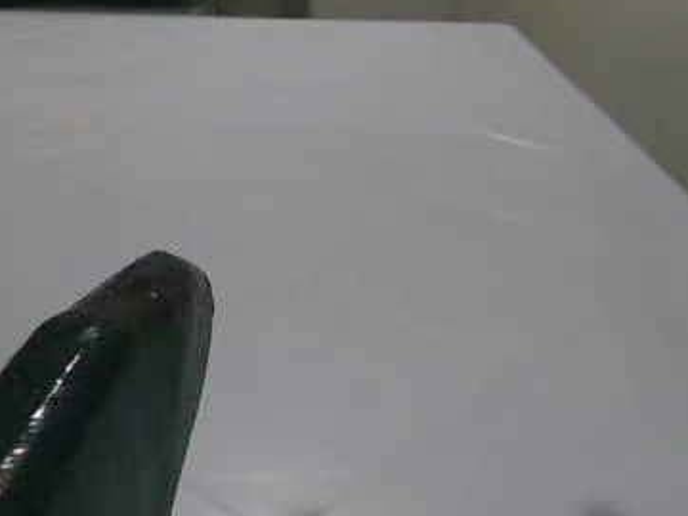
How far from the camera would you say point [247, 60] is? ~83.1cm.
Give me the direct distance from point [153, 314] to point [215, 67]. ~75.7cm.
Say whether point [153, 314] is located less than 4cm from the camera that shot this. No.
